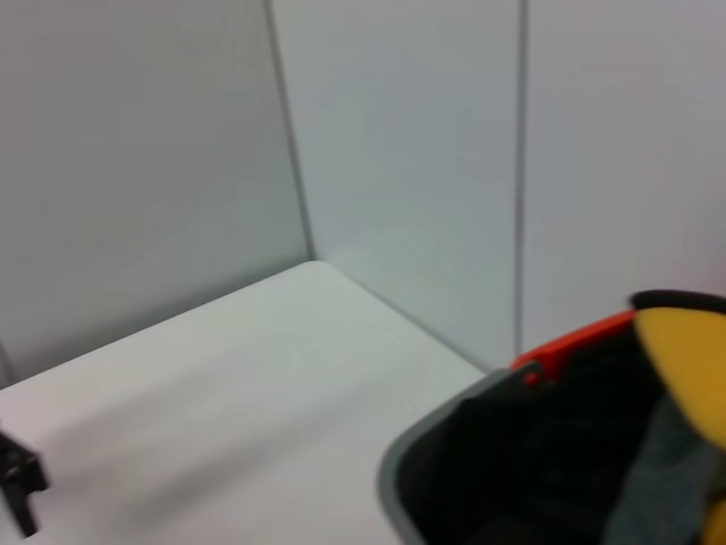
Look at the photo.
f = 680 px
Depth-wise, of the surface at (517,371) and the surface at (474,378), the nearer is the surface at (517,371).
The range from the camera to the surface at (453,165) is 60.9cm.
The z-distance from the camera to the surface at (270,382) is 73.1cm.
In terms of distance to the camera, between the surface at (480,462) and the surface at (432,259) the larger belongs to the surface at (432,259).
The photo places the surface at (57,157) at a depth of 72.8cm.
